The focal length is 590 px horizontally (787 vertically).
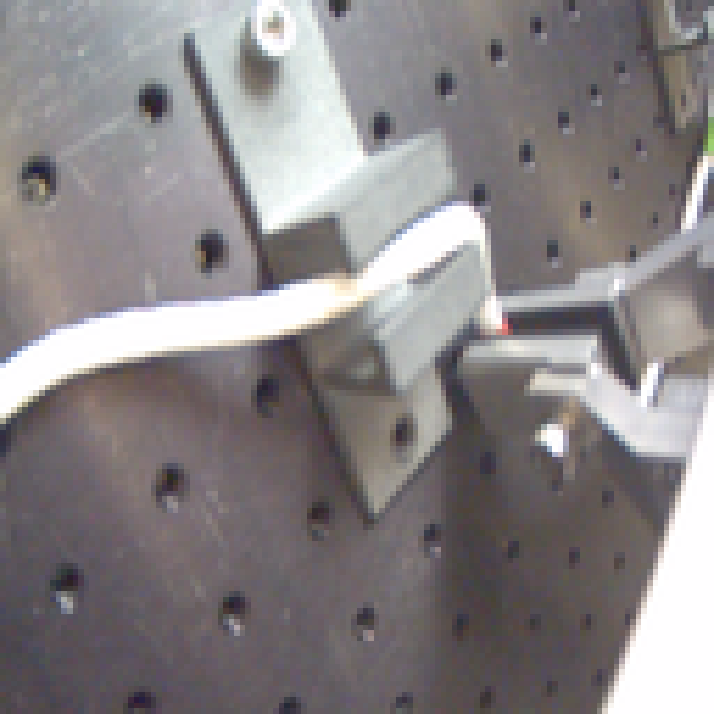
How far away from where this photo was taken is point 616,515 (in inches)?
7.98

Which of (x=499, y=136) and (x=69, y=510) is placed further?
(x=499, y=136)

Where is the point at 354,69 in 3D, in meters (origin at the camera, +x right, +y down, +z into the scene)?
(-0.002, -0.050, 0.128)

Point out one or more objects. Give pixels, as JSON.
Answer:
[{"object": "cable", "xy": [175, 343]}]

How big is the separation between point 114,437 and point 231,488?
0.082ft

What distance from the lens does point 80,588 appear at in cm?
9.6

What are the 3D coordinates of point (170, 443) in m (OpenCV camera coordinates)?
(-0.036, 0.011, 0.105)

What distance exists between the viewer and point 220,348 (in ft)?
0.363

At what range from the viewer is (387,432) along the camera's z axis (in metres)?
0.131

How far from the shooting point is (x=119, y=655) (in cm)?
9.9

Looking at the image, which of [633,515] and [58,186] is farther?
[633,515]

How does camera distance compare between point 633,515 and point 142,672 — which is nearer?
point 142,672

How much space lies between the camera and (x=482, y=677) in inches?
6.26

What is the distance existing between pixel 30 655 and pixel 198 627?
0.033m

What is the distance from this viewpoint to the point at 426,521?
0.144 meters

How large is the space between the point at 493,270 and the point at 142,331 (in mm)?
97

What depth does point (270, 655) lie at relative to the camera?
0.118m

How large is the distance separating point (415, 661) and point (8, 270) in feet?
0.380
